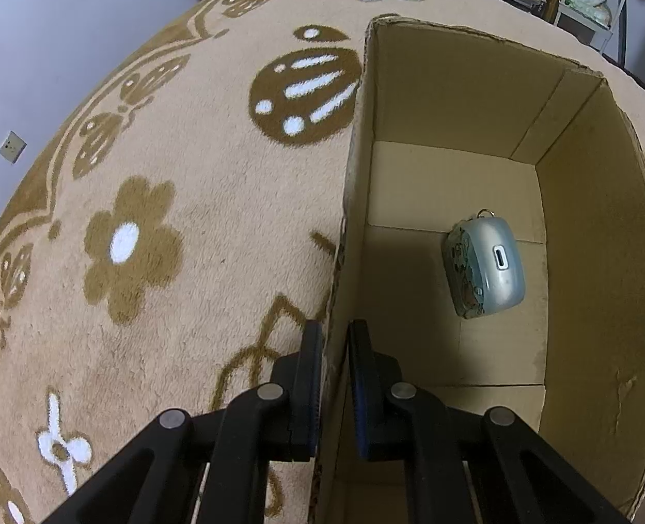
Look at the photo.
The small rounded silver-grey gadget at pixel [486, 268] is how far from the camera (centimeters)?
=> The depth is 14.0 centimeters.
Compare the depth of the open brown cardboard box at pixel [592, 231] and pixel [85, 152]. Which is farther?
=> Probably pixel [85, 152].
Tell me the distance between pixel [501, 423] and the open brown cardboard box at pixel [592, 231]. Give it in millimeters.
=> About 139 millimeters, straight-line.
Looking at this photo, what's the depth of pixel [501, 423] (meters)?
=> The depth is 0.061 meters.
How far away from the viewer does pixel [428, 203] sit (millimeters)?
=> I'd estimate 202 millimeters.
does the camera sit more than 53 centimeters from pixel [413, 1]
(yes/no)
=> no
